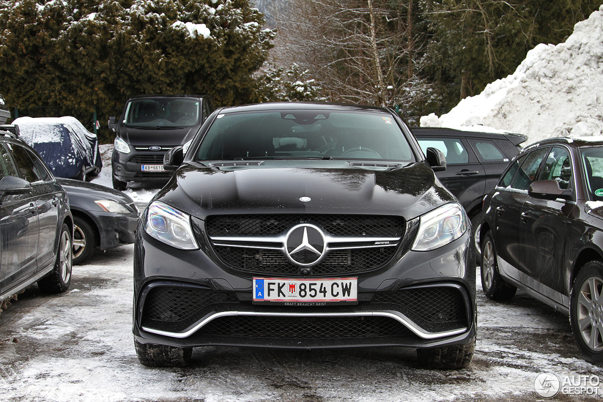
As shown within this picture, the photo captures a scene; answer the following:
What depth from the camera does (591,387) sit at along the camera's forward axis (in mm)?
3793

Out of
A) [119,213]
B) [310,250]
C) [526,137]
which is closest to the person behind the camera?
[310,250]

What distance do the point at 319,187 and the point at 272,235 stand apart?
1.55ft

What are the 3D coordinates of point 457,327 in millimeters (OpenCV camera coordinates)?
(876, 711, 3713)

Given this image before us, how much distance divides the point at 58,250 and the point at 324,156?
289 cm

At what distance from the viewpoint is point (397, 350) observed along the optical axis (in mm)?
4531

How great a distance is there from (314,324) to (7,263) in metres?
2.49

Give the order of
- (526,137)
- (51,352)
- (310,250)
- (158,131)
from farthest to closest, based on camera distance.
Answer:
(158,131) > (526,137) > (51,352) > (310,250)

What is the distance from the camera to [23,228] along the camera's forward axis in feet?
16.8

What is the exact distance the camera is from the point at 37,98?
63.4 ft

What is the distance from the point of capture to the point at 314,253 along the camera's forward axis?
3.55 meters

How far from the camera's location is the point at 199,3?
776 inches

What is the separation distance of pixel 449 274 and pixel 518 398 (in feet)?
2.49

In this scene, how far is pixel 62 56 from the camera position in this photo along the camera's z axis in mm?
18531

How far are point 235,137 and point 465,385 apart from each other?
2.51m

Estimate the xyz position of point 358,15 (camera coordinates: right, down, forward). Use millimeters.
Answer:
(2993, -9785, 34781)

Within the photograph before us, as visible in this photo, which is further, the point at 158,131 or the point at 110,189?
the point at 158,131

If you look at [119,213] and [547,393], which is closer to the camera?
[547,393]

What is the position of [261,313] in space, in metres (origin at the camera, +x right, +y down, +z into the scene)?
(-0.21, 0.60, 3.54)

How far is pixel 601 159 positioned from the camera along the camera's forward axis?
5.03 meters

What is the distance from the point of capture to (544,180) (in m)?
5.06

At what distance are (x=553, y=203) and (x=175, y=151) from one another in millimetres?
2966
